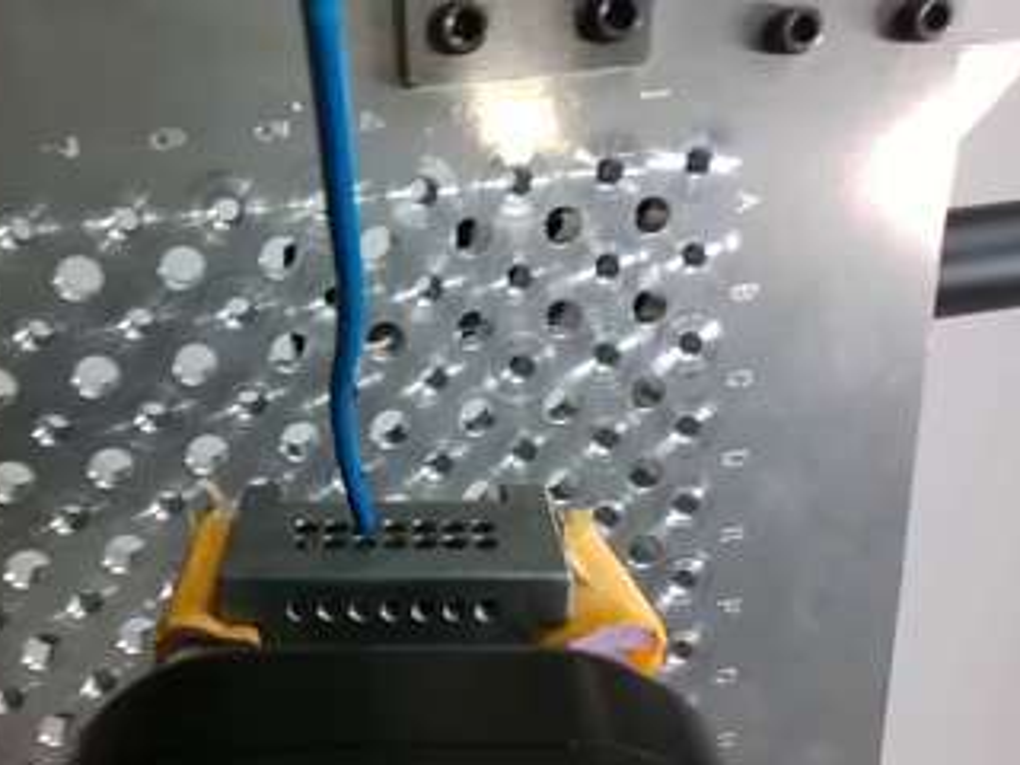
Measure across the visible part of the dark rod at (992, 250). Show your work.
True span ~ 2.9 cm
Opposite edges: (992, 205), (992, 310)
Span in pixels = 310 - 205 = 105 px
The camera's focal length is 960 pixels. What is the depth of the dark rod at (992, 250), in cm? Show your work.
Depth = focal length * true span / span in pixels = 960 * 2.9 / 105 = 26.5 cm
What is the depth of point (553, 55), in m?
0.189
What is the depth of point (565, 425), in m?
0.219
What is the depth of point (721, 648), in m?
0.247
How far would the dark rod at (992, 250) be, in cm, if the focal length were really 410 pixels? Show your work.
Depth = focal length * true span / span in pixels = 410 * 2.9 / 105 = 11.3 cm
